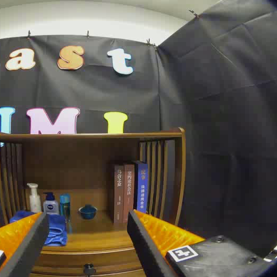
**Question:** Please tell me the depth of the slatted wooden hutch at [85, 137] as seen from the camera. Tell me briefly.
**Answer:** 15.7 inches, roughly.

**Question:** How far away does the small blue bowl at [87, 212] sit from the point where this was shot? Tell me briefly.
**Answer:** 23.4 inches.

**Question:** What's the camera's distance to the blue cloth at [56, 229]? Tell me briefly.
**Answer:** About 15.8 inches from the camera.

**Question:** What's the range from the camera to the counter at [97, 240]? Tell me briefly.
**Answer:** Approximately 17.9 inches.

**Question:** what's the real distance the small blue bowl at [87, 212] to the small dark knob at [89, 266]
Tell me briefly.
**Answer:** Around 10.4 inches.

**Question:** distance from camera to the small dark knob at [89, 266]? Answer in a sentence.
**Answer:** It's roughly 14.3 inches from the lens.

